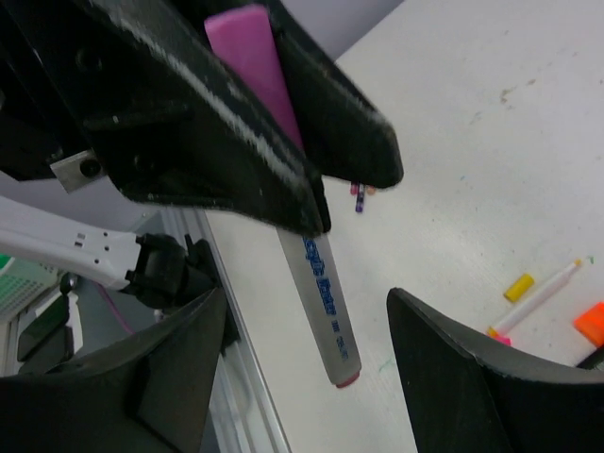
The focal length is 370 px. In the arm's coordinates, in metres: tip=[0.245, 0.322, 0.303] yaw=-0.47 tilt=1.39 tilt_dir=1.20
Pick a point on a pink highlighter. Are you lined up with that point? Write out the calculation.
Pink highlighter: at (240, 33)
Spot straight below the gripper: (306, 276)
Gap right in the picture: about 0.037 m (measured in the arm's xy plane; from this camera angle, the point appears left of the landing spot)
Gap up in the picture: about 0.011 m
Picture right, in the arm's axes = (cos(yaw), sin(yaw)) = (cos(-0.47), sin(-0.47)) = (0.892, -0.453)
Picture up, in the arm's axes = (-sin(yaw), cos(yaw)) = (0.453, 0.892)
Move = gap right * picture right + gap up * picture up = 0.037 * (0.892, -0.453) + 0.011 * (0.453, 0.892) = (0.038, -0.007) m
Goal = tip + move = (0.245, 0.322) + (0.038, -0.007) = (0.283, 0.315) m
Length of the move = sqrt(0.038^2 + (-0.007)^2) = 0.039 m
Lined up (within 0.02 m)? 0.039 >= 0.02, so no
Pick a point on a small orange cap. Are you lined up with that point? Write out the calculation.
Small orange cap: at (590, 323)
Spot straight below the gripper: (306, 276)
Gap right in the picture: about 0.127 m
Gap up in the picture: about 0.025 m (measured in the arm's xy plane; from this camera angle, the point appears below the landing spot)
Picture right, in the arm's axes = (cos(yaw), sin(yaw)) = (cos(-0.47), sin(-0.47)) = (0.892, -0.453)
Picture up, in the arm's axes = (-sin(yaw), cos(yaw)) = (0.453, 0.892)
Move = gap right * picture right + gap up * picture up = 0.127 * (0.892, -0.453) + 0.025 * (0.453, 0.892) = (0.125, -0.035) m
Goal = tip + move = (0.245, 0.322) + (0.125, -0.035) = (0.370, 0.287) m
Length of the move = sqrt(0.125^2 + (-0.035)^2) = 0.130 m
Lined up (within 0.02 m)? 0.130 >= 0.02, so no
